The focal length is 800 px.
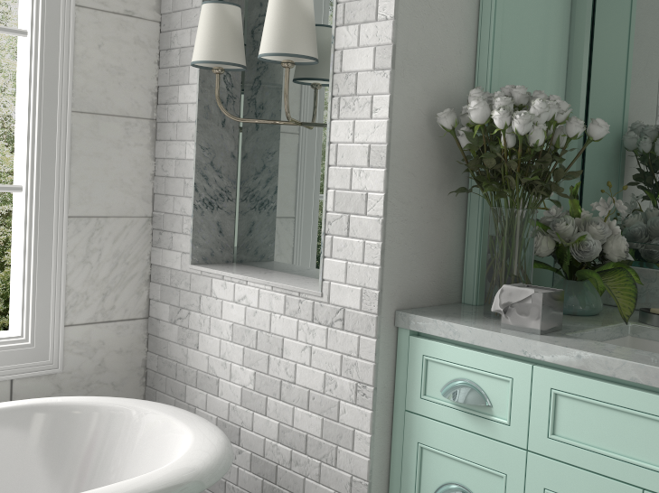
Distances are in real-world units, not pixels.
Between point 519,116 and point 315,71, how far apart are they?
2.87ft

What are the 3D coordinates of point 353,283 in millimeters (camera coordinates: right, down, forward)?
(67, 103, 2265)

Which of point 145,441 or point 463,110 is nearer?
point 463,110

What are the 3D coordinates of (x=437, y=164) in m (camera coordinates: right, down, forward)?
(0.31, -0.24, 2.30)

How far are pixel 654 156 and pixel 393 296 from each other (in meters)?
0.94

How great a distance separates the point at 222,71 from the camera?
266 centimetres

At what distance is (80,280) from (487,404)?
1.58m

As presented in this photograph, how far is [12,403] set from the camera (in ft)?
8.30

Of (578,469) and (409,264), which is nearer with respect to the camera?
(578,469)

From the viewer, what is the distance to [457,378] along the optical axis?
2.09 meters

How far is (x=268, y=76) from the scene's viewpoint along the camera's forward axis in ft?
9.26

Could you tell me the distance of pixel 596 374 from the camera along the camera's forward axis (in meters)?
1.84

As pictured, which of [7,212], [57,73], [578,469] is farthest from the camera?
[7,212]

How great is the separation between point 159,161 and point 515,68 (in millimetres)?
1369

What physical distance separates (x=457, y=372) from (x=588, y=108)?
3.43 ft

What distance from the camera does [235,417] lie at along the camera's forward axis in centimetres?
270

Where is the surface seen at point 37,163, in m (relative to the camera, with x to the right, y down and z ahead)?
(-0.98, -0.28, 2.76)

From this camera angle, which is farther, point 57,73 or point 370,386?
point 57,73

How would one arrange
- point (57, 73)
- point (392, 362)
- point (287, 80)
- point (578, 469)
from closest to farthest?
point (578, 469) → point (392, 362) → point (287, 80) → point (57, 73)

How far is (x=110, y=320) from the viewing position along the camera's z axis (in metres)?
3.00

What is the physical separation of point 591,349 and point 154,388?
1.81m

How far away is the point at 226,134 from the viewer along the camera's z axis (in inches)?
115

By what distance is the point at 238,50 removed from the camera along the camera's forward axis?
262cm
